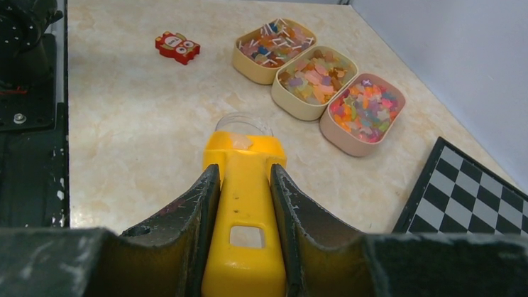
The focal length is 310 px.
Input: how far do the fingers have to go forward to get to the small red toy @ x=179, y=48
Give it in inches. Reply in plain English.
Output: Close to 15 in.
Input: Is the small red toy @ x=179, y=48 to the gripper's left or to its right? Reply in plain English.
Output: Looks like left.
